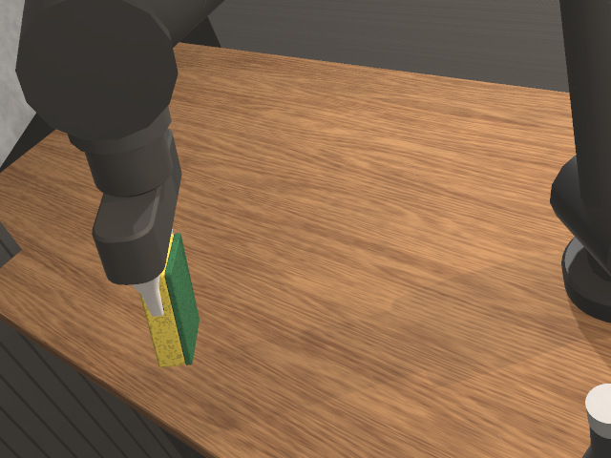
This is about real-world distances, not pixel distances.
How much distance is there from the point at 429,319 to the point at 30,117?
10.589 feet

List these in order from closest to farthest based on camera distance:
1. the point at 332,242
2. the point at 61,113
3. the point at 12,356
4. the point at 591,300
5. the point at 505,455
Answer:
1. the point at 61,113
2. the point at 505,455
3. the point at 591,300
4. the point at 332,242
5. the point at 12,356

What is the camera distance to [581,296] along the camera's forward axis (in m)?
0.80

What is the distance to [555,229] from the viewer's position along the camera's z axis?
0.92 metres

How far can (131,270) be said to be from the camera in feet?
1.86

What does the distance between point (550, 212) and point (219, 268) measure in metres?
0.45

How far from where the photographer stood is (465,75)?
1409 mm

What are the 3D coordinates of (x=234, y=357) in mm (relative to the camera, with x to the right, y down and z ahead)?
(-87, 157, 940)

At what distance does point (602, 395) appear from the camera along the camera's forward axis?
486mm

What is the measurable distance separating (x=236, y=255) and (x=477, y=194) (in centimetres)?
34.2

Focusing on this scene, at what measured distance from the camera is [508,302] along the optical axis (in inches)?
34.04

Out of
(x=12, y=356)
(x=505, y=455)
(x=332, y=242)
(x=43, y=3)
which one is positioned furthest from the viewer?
(x=12, y=356)

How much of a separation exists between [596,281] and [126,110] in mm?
528

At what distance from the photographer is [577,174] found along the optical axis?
2.535ft

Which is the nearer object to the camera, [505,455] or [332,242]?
[505,455]

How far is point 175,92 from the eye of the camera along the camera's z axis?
1.53 m

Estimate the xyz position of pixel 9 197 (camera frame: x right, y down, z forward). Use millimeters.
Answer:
(-550, -59, 1429)

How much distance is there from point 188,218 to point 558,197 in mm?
595

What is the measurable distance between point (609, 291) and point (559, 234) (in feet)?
0.46

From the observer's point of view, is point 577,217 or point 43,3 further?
point 577,217

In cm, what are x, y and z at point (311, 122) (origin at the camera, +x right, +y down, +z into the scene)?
(1.0, -17.7, 127.9)

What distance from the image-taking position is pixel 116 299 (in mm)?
1099
